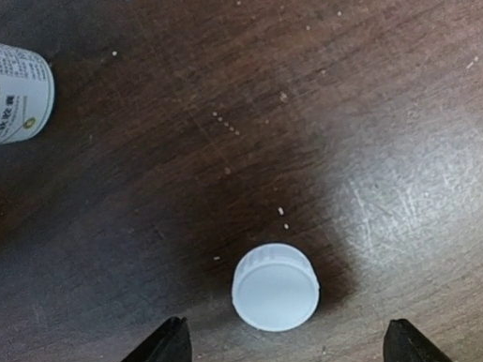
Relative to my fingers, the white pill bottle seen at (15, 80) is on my left.
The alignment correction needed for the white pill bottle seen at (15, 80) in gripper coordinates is 82 mm to the left and 84 mm up.
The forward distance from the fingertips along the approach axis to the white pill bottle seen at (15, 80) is 10 mm.
